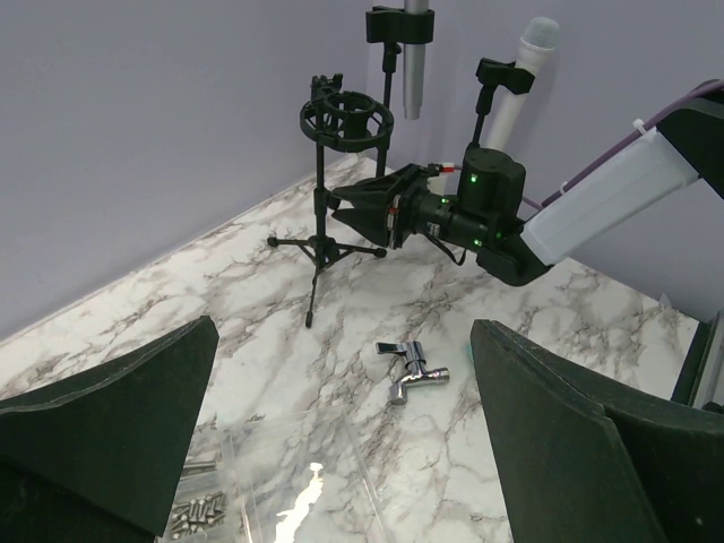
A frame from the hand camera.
The gripper's remaining advance to be level with the small tripod stand seen at x=335, y=118 is 332 millimeters.
Seen from the wrist camera, the small tripod stand seen at x=335, y=118 is offset from the fingertips by 24 millimeters to the left.
